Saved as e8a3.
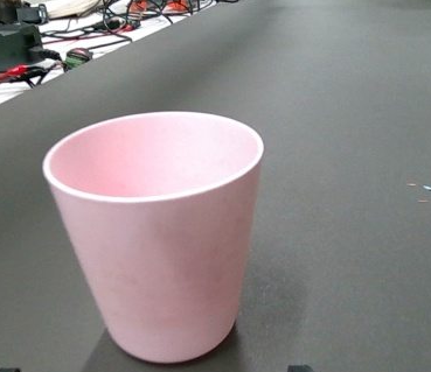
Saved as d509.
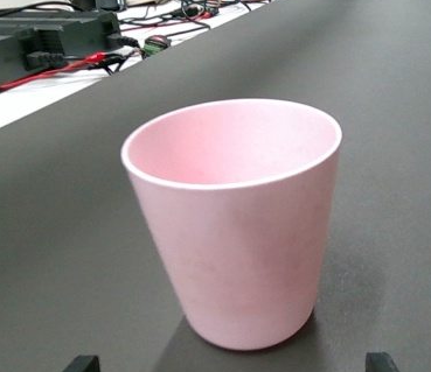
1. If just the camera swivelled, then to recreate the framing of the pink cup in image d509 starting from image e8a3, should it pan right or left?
Left
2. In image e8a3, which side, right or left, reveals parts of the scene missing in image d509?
Right
